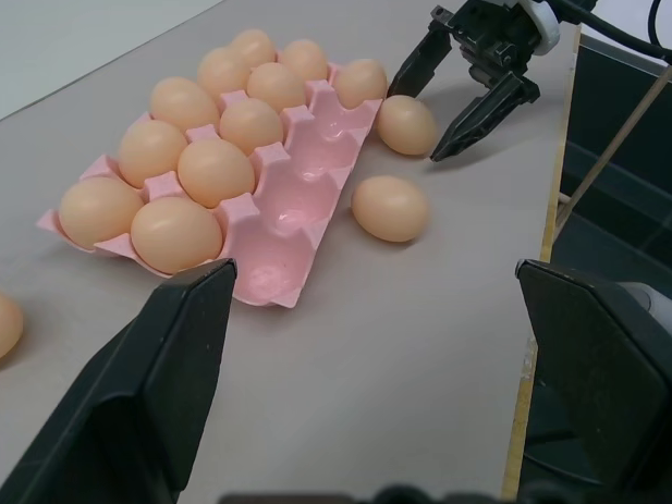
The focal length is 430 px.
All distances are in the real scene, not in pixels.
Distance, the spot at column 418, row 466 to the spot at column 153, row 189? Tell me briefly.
I get 18.2 centimetres.
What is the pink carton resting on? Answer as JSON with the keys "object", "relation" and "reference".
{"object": "pink carton", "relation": "on", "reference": "grey tabletop"}
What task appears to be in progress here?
Robot grippers appear to be placing eggs into a carton.
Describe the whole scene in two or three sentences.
A pink carton partly filled with light brown eggs sits on a grey tabletop, with a few more eggs lying loose around it. A black robotic gripper reaches in from the top right with its fingers around one of the loose eggs. The dark jaws of the gripper nearest the camera frame the bottom of the view.
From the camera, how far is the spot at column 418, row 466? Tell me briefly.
18.2 centimetres from the camera.
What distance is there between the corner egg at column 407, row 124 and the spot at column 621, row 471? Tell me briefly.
approx 26.2 centimetres
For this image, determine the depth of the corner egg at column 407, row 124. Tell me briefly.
Maybe 29.8 centimetres.
